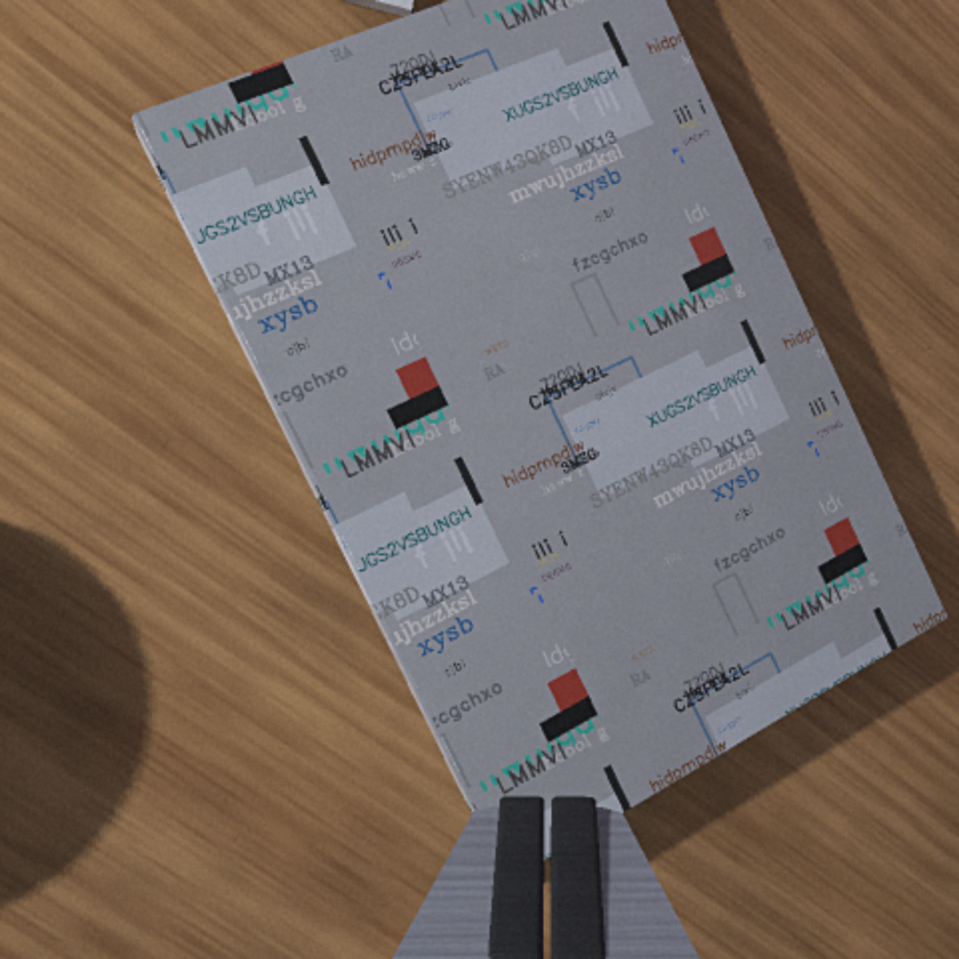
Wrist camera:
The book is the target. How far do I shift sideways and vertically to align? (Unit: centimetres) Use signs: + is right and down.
-0.1, -0.8
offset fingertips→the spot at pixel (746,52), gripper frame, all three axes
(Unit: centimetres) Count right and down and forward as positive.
+6.7, -10.7, +28.1
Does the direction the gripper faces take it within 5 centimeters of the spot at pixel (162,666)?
no
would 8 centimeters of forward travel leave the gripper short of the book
yes
